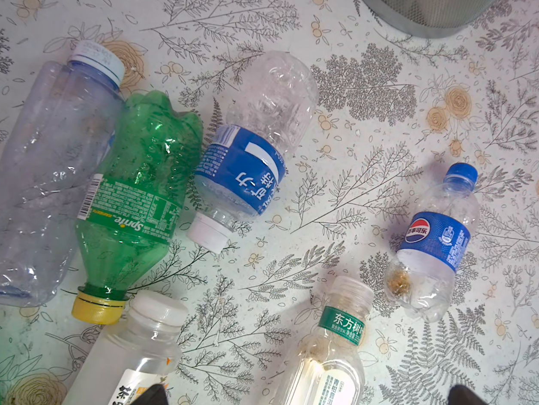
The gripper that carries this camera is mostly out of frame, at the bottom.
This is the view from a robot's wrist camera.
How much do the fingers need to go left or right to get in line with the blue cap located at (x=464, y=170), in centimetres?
Roughly 16.3 centimetres right for the blue cap located at (x=464, y=170).

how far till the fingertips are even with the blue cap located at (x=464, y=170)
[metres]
0.233 metres.

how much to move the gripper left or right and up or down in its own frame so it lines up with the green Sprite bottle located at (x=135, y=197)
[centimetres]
Aligning the claw with the green Sprite bottle located at (x=135, y=197) in the gripper's own frame takes 11.8 centimetres left and 2.2 centimetres up.

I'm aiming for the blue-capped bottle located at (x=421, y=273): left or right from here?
Right, I think.

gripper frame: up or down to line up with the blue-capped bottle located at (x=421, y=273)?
In the gripper frame, the vertical direction toward the blue-capped bottle located at (x=421, y=273) is down.

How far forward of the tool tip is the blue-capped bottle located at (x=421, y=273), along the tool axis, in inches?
Roughly 6.2 inches ahead of the tips.

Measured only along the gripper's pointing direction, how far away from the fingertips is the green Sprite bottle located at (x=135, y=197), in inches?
Still 5.0 inches.

